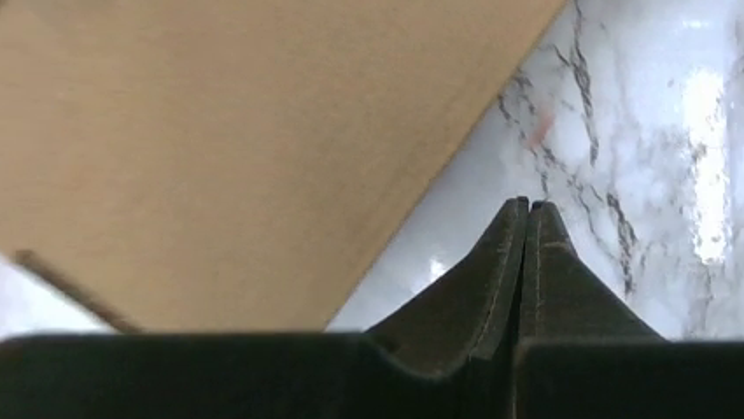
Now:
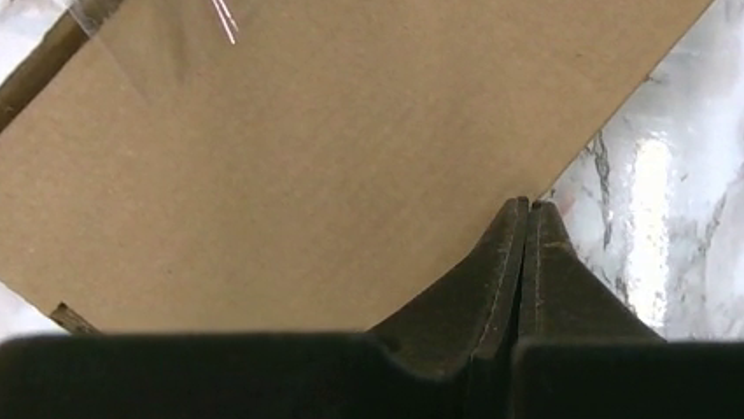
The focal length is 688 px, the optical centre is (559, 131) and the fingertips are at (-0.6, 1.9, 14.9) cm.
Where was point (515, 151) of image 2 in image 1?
[459, 59]
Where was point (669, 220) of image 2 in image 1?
[659, 129]
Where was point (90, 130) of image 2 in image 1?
[24, 75]
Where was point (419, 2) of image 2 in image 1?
out of view
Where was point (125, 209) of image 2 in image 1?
[70, 151]
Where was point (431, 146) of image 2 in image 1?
[369, 61]
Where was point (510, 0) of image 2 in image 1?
out of view
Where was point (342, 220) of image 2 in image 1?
[286, 146]
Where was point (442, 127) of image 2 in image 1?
[377, 40]
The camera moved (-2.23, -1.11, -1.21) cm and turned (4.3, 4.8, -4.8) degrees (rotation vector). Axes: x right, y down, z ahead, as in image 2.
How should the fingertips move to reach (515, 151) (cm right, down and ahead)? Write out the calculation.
Match in image 1: (459, 59)
Lens distortion: small
With the camera's turn undone = (459, 59) rotated by (-4.3, -4.8, 4.8) degrees = (404, 100)
Shift in x = 404 - 515 = -111 px
Pixels from centre = 404 - 559 = -155 px
Depth = (focal length × move right - pixels from centre × move ahead) / shift = (688 × (-2.23) - (-155) × (-1.21)) / (-111) = (-1534.24 - 187.55) / (-111) = -1721.79 / (-111) = 15.5 cm
Right of the camera = (x - centre x) × depth / focal length = (515 - 559) × 15.5 / 688 = -1.0 cm
Down from the camera = (y - centre y) × depth / focal length = (151 - 131) × 15.5 / 688 = 0.5 cm
Offset = (right, down, depth) - fingertips = (-1.0, 0.5, 15.5) - (-0.6, 1.9, 14.9) = (-0.4, -1.4, 0.6) cm
Would the fingertips close on that exact spot? maybe
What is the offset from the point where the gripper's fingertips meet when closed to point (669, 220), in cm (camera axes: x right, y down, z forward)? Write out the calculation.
Match in image 1: (659, 129)
Lens distortion: small
With the camera's turn undone = (659, 129) rotated by (-4.3, -4.8, 4.8) degrees = (599, 186)
Shift in x = 599 - 669 = -70 px
Pixels from centre = 599 - 559 = 40 px
Depth = (focal length × move right - pixels from centre × move ahead) / shift = (688 × (-2.23) - 40 × (-1.21)) / (-70) = (-1534.24 - (-48.4)) / (-70) = -1485.84 / (-70) = 21.2 cm
Right of the camera = (x - centre x) × depth / focal length = (669 - 559) × 21.2 / 688 = 3.4 cm
Down from the camera = (y - centre y) × depth / focal length = (220 - 131) × 21.2 / 688 = 2.7 cm
Offset = (right, down, depth) - fingertips = (3.4, 2.7, 21.2) - (-0.6, 1.9, 14.9) = (4.0, 0.8, 6.3) cm
Would the fingertips close on that exact spot? no
